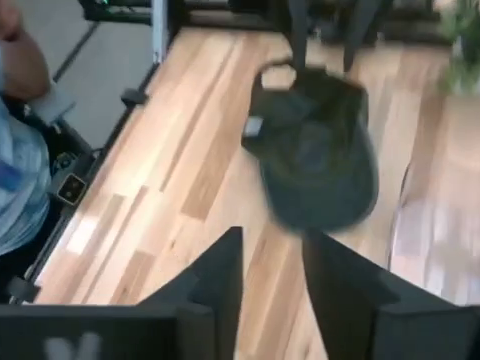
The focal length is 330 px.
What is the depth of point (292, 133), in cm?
51.0
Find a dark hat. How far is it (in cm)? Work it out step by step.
Pixel: (306, 138)
Edges: (252, 153), (368, 136)
Span in pixels = sqrt((368 - 252)**2 + (153 - 136)**2) = 117 px
True span ~ 17.5 cm
Depth = focal length * true span / span in pixels = 330 * 17.5 / 117 = 49.4 cm
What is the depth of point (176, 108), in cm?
61.4
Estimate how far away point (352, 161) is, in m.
0.478
